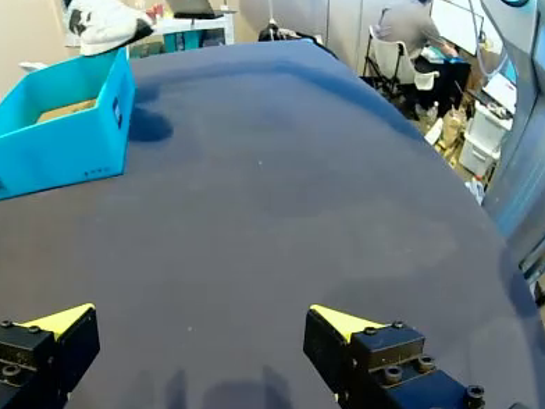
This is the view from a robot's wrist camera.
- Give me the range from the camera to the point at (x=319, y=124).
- 60 centimeters.
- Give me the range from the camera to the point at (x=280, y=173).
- 49 centimeters.
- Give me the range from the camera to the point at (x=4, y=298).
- 28 centimeters.
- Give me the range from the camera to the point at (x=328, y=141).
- 56 centimeters.
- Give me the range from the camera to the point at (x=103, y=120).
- 39 centimeters.
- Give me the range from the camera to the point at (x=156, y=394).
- 25 centimeters.
